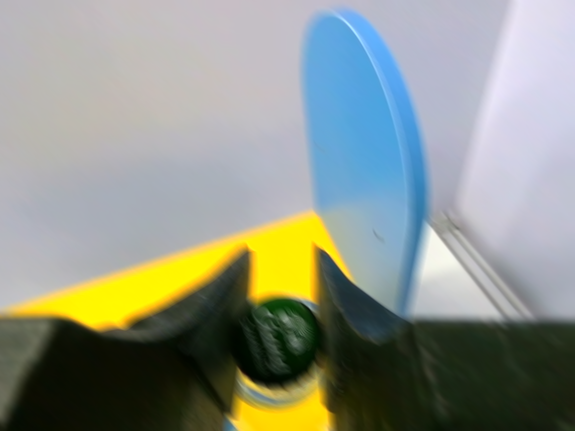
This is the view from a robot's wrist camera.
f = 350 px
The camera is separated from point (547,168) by 53 cm.
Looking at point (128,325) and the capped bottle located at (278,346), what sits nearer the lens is point (128,325).
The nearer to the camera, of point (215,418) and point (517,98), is point (215,418).
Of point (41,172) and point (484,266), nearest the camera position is point (41,172).
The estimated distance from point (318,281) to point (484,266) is 71 cm.
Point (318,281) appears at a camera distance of 11 cm.
